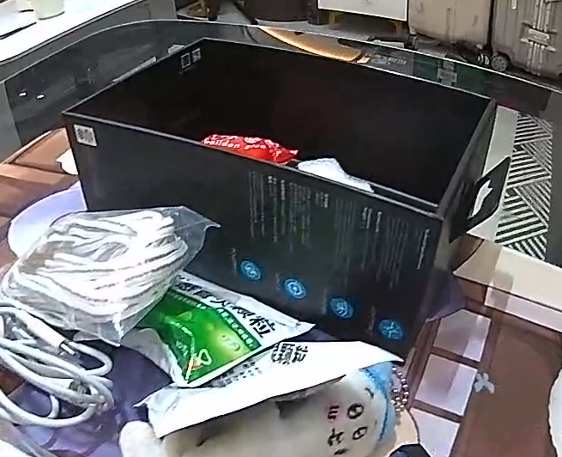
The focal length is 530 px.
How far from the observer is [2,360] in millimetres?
176

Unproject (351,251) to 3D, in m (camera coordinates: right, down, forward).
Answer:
(0.026, 0.008, 0.191)

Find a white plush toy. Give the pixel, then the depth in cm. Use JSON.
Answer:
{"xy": [263, 453], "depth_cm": 14.9}

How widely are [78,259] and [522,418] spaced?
195 millimetres

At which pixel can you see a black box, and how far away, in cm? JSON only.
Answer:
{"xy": [291, 230], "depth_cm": 20.0}

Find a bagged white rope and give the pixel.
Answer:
(102, 265)

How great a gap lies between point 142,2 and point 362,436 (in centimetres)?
118.3

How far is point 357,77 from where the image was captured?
0.273 m

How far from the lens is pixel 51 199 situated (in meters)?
0.300

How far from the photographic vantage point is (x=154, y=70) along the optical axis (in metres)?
0.276

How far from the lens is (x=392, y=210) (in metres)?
0.173

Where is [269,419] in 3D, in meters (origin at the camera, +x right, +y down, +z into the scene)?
(-0.002, 0.058, 0.153)

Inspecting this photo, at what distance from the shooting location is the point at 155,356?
199 mm

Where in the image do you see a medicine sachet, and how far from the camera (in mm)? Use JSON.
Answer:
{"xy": [230, 333], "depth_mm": 198}

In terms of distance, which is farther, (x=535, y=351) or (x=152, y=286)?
(x=535, y=351)

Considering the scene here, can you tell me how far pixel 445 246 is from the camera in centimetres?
18.9

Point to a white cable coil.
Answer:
(24, 350)

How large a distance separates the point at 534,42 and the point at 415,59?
137.5 centimetres

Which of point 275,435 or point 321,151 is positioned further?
point 321,151

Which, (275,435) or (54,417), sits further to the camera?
(54,417)

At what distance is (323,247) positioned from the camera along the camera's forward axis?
0.196 meters

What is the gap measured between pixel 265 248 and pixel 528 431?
0.427ft
